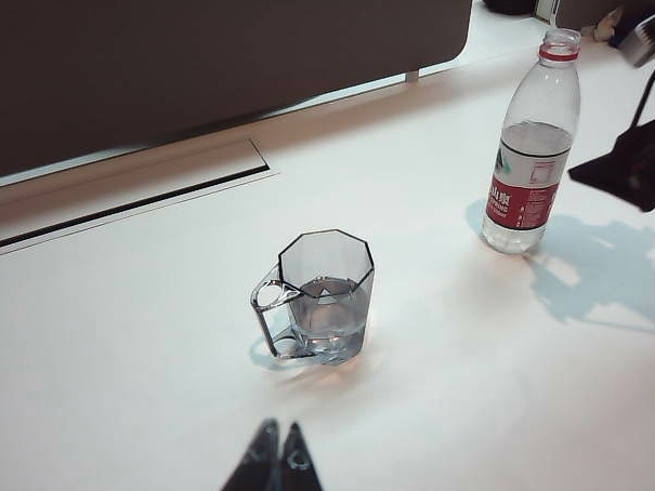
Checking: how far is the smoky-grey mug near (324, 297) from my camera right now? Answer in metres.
0.376 metres
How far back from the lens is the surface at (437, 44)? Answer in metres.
0.825 metres
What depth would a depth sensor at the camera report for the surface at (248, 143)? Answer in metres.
0.741 metres
